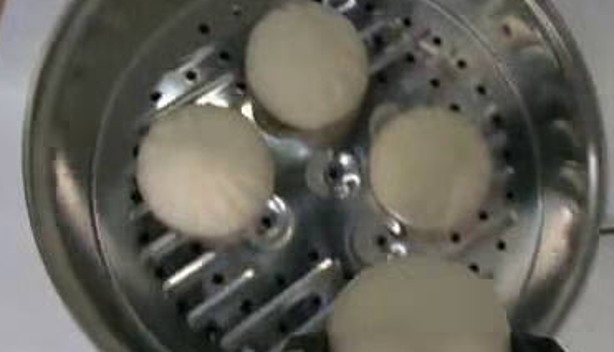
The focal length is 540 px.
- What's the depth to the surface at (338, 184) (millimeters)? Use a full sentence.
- The range from the camera to the surface at (338, 184) is 350 millimeters.
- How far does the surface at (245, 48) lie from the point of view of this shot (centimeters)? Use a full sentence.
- The depth of the surface at (245, 48) is 37.3 centimeters.
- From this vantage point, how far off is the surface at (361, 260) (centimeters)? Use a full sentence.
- Along the camera's viewing axis, the surface at (361, 260) is 33.9 centimeters out.
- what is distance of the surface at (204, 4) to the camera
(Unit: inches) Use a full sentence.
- From where the picture was taken, the surface at (204, 4) is about 14.8 inches away.
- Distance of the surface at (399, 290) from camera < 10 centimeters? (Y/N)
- N
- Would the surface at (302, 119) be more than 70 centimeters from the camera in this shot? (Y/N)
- N
